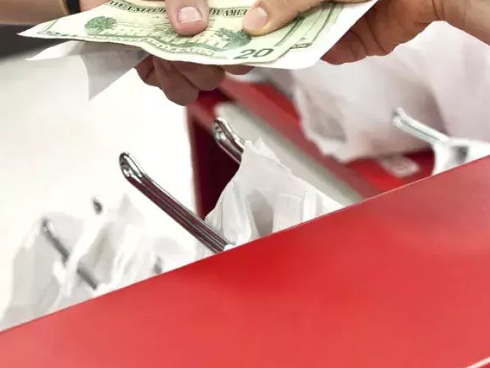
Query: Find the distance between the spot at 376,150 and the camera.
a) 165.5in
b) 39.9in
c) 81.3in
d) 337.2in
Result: b)
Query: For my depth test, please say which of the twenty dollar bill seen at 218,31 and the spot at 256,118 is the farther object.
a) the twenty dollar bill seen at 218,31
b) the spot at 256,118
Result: b)
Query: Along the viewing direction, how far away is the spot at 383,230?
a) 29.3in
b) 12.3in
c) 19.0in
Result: a)
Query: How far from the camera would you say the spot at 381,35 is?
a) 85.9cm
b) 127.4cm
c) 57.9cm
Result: a)
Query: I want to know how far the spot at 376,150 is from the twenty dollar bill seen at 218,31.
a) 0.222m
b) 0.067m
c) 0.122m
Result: a)
